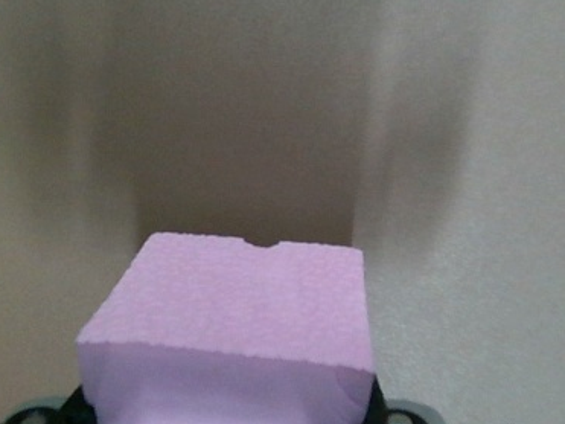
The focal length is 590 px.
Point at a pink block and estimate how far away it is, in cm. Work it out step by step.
Position in the image: (227, 365)
Endpoints: (82, 379), (372, 379)
Size in pixels = 372 - 82 = 290 px
Actual size ≈ 5.8 cm
Distance from the camera = focal length × actual size / size in pixels = 590 × 5.8 / 290 = 11.8 cm
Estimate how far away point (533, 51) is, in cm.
16.6
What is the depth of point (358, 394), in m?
0.113
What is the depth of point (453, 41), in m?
0.168
